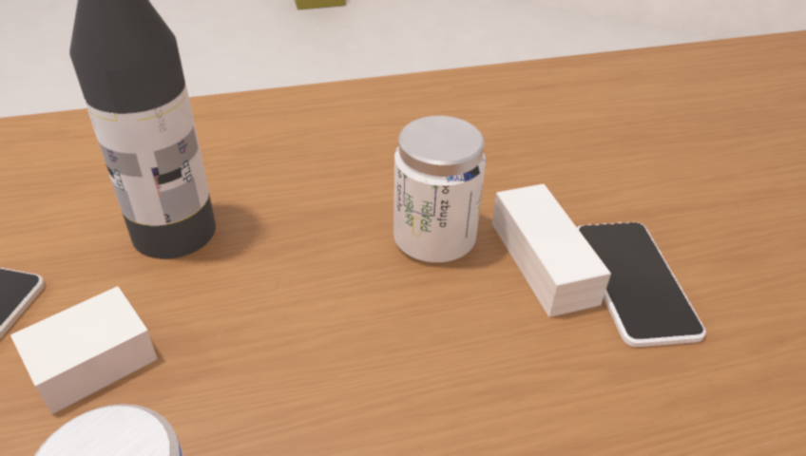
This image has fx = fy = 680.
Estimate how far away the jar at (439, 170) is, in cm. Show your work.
Physical size ≈ 12.6 cm
Edge pixels: (438, 261), (440, 116)
Apparent size = sqrt((440 - 438)^2 + (261 - 116)^2) = 145 px
Depth = focal length * physical size / apparent size = 680 * 12.6 / 145 = 59.1 cm
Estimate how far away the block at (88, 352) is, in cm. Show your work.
Physical size ≈ 6.4 cm
Edge pixels: (67, 310), (105, 385)
Apparent size = sqrt((105 - 67)^2 + (385 - 310)^2) = 84 px
Depth = focal length * physical size / apparent size = 680 * 6.4 / 84 = 51.8 cm
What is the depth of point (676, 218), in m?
0.657
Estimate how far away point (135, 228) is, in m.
0.581
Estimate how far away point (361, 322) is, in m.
0.550
